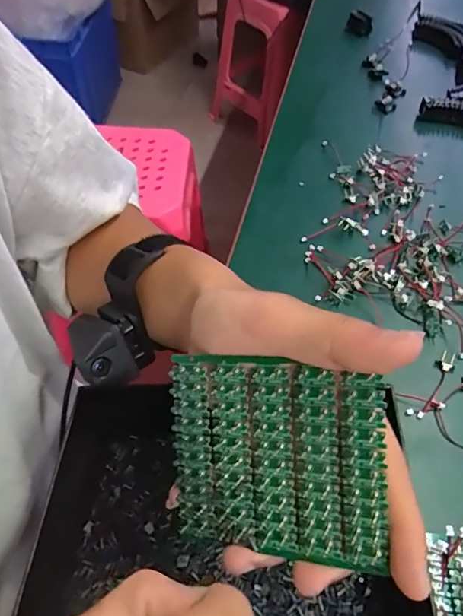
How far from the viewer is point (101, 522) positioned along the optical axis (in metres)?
0.276

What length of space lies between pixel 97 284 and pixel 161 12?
6.229 feet

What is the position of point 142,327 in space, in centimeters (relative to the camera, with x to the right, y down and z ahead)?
(-5.2, 1.1, 27.8)

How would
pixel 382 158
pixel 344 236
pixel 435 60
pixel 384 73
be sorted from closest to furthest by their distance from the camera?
pixel 344 236 → pixel 382 158 → pixel 384 73 → pixel 435 60

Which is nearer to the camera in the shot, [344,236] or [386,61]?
[344,236]

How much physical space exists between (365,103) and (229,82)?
124.4 centimetres

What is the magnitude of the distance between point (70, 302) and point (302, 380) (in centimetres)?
21.8

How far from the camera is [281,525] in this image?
19.0cm

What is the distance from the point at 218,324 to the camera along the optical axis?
19.0 centimetres

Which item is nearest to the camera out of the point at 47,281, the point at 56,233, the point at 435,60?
the point at 56,233

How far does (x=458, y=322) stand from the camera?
1.332ft

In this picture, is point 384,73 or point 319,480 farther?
point 384,73

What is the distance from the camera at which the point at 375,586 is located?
0.242m

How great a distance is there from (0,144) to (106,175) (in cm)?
7.0

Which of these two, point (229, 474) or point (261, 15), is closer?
point (229, 474)

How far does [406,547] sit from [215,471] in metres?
0.078

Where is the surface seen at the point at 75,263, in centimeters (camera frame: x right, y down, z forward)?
(-10.6, -3.0, 32.4)

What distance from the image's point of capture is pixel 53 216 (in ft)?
0.938

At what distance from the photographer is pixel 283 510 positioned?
0.621 feet

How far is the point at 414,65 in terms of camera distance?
752mm

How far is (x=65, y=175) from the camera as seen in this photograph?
27.8 cm

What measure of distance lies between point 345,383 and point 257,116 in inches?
67.11

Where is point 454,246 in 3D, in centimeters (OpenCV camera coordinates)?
(21.1, -5.8, 44.6)
